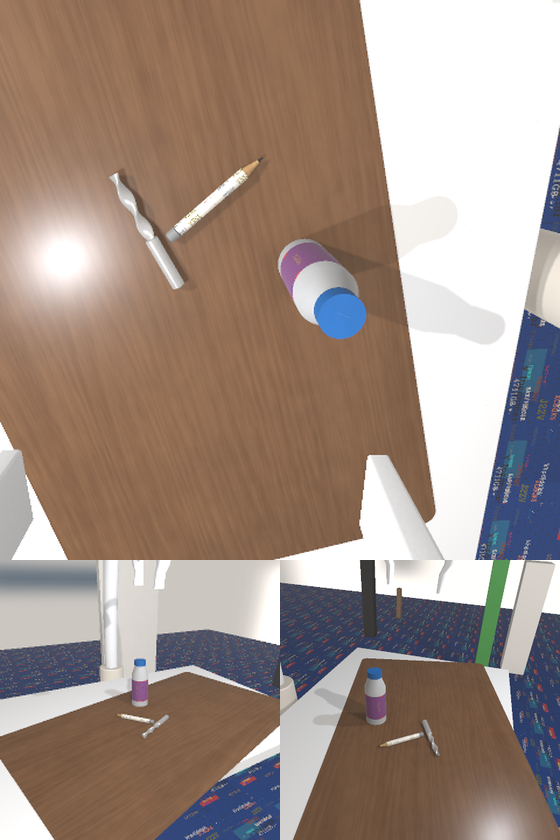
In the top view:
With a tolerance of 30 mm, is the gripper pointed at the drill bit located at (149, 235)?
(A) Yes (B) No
(B)
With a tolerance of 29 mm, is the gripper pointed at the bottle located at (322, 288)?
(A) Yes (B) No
(B)
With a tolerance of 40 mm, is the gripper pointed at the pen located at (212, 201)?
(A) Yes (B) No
(A)
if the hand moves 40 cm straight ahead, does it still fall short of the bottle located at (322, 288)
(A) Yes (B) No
(B)
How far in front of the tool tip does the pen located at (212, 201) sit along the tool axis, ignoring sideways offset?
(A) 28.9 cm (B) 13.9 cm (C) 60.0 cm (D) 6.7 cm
(A)
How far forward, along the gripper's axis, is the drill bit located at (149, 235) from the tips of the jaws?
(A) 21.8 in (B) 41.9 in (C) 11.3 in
(C)
